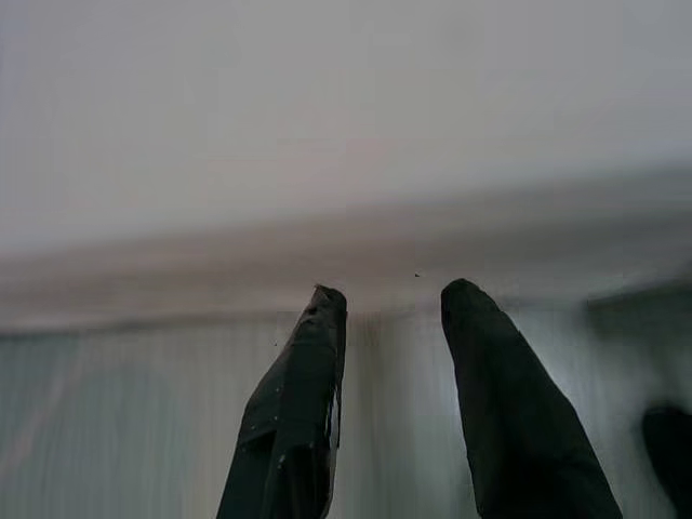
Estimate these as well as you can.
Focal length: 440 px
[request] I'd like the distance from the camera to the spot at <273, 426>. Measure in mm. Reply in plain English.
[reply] The z-distance from the camera to the spot at <273, 426> is 64 mm.
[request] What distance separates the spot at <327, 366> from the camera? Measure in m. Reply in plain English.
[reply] In this image, the depth of the spot at <327, 366> is roughly 0.074 m.
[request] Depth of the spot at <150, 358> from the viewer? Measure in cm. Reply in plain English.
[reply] Relative to the camera, the spot at <150, 358> sits at a depth of 83.1 cm.
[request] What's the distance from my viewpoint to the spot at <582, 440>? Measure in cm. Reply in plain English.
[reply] The camera is separated from the spot at <582, 440> by 6.3 cm.
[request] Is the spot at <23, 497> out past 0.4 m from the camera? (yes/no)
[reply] yes
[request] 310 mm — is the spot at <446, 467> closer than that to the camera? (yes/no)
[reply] no
